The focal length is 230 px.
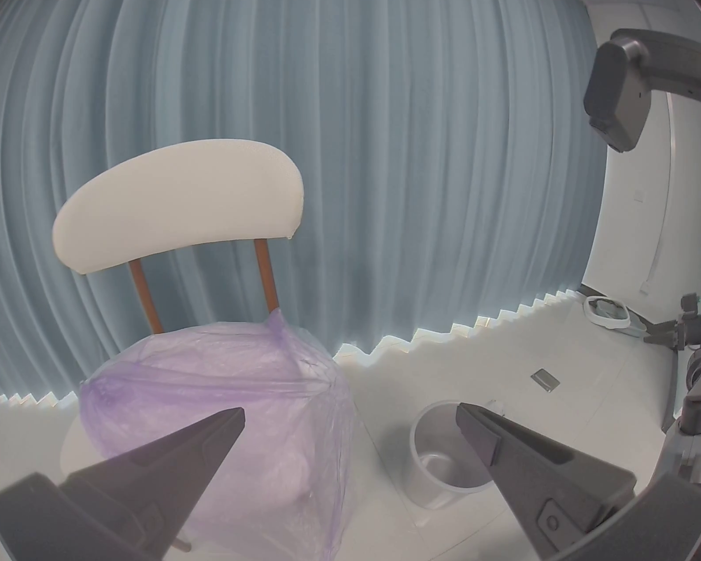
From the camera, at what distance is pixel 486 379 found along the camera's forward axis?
835 millimetres

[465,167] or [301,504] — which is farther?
[465,167]

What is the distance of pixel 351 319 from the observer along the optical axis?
946 millimetres

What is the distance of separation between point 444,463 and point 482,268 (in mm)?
867

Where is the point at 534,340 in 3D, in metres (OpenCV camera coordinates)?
(1.047, 0.319, 1.053)

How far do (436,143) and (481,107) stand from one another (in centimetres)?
29.9

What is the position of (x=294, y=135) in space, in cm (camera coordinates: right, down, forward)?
(-15.8, -41.9, 58.8)

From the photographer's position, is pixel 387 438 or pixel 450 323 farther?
pixel 450 323

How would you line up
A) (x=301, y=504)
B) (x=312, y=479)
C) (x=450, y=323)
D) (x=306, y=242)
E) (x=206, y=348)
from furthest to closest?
(x=450, y=323)
(x=306, y=242)
(x=206, y=348)
(x=312, y=479)
(x=301, y=504)

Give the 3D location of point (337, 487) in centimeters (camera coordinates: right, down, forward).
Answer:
(-1.3, 21.8, 18.5)

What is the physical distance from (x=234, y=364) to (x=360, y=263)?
2.003 feet

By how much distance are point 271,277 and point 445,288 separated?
813 mm

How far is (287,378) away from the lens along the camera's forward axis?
0.31 metres

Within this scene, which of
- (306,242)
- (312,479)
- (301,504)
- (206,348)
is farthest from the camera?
(306,242)

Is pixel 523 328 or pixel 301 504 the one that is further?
pixel 523 328

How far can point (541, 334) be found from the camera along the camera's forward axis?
1.10m

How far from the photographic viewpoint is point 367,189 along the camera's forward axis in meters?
0.72

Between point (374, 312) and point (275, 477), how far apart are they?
2.346 ft

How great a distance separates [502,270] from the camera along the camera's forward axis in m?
1.12

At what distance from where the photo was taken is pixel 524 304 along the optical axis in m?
1.30

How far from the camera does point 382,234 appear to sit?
753mm

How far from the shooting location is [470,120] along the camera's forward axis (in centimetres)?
73.0

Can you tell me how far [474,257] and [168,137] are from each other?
4.063ft
